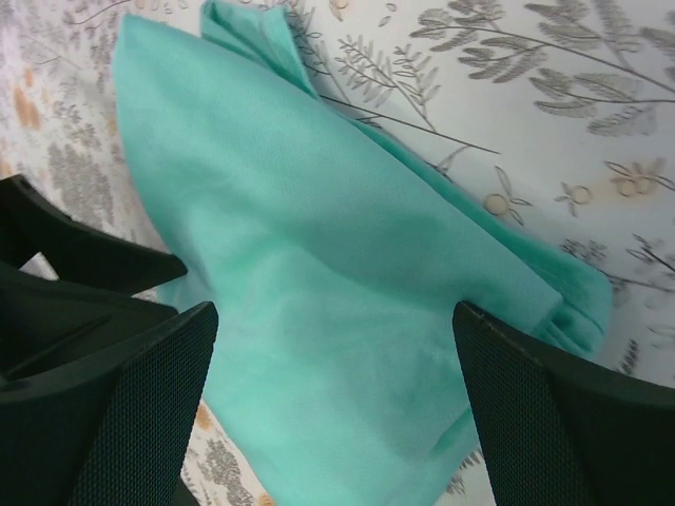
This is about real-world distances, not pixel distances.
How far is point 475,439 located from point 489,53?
0.471 ft

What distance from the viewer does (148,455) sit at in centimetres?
9.6

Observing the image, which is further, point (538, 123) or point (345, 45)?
point (345, 45)

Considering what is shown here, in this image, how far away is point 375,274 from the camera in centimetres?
16.6

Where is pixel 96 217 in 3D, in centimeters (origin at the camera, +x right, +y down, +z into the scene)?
(-23.3, -3.9, 39.6)

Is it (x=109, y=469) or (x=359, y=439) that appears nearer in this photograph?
(x=109, y=469)

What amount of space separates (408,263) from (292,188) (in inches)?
2.14

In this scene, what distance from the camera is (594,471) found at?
0.067 meters

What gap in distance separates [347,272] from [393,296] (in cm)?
2.2

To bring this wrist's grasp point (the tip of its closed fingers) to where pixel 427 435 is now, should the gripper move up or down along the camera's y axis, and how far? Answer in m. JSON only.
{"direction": "down", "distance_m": 0.053}

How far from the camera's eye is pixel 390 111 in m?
0.169

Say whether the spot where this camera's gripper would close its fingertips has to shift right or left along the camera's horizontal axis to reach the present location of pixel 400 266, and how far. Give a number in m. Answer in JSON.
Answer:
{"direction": "right", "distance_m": 0.025}

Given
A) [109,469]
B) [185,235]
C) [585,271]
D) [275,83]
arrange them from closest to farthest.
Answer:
[109,469] < [585,271] < [275,83] < [185,235]

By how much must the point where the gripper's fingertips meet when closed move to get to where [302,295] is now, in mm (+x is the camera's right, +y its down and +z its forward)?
(-15, -2, 42)

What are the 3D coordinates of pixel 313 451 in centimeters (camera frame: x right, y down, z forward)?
(-1.2, 9.3, 19.8)

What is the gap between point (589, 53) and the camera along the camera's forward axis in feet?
0.402

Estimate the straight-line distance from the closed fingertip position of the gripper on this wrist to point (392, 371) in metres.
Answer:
0.045

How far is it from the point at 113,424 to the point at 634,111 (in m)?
0.156

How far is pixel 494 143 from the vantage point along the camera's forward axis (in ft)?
0.481

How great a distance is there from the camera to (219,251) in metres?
0.213

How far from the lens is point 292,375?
0.202 meters

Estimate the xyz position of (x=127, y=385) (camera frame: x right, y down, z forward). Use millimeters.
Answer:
(-44, 27, 86)

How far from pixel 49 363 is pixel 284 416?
0.393 feet

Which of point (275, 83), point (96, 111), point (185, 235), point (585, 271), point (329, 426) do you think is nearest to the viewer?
point (585, 271)

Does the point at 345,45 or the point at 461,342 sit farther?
the point at 345,45

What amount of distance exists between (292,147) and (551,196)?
0.310 ft

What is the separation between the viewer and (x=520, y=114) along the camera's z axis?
0.139 metres
